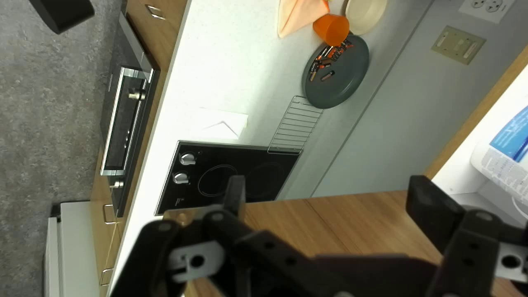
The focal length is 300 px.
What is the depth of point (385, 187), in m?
0.934
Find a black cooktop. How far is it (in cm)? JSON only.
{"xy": [206, 162], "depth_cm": 89.4}
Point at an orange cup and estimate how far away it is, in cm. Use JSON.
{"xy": [331, 25], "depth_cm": 74.9}
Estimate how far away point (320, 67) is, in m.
0.875
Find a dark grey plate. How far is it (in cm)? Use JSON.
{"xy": [327, 93], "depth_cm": 95.1}
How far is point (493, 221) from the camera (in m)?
0.112
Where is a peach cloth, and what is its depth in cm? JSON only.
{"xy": [292, 17], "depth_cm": 72.3}
